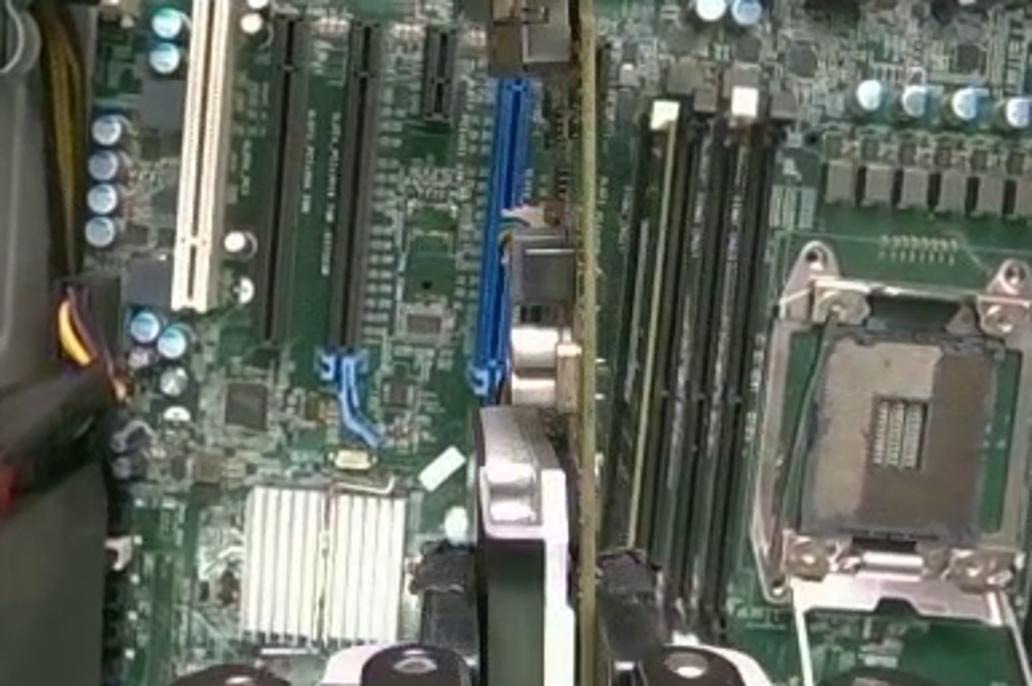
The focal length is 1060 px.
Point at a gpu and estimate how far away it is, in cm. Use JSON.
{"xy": [524, 518], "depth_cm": 13.5}
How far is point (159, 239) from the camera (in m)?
0.292
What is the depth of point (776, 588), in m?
0.300
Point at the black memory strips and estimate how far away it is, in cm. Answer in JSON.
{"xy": [684, 336], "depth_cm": 29.3}
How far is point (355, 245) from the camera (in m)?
0.285
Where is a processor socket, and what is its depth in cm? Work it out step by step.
Location: (899, 411)
Edges: (883, 600), (913, 285)
Size in the image = sqrt((913 - 883)**2 + (600 - 285)**2) = 316 px
Physical size ~ 8.7 cm
Depth = focal length * physical size / size in the image = 1060 * 8.7 / 316 = 29.2 cm
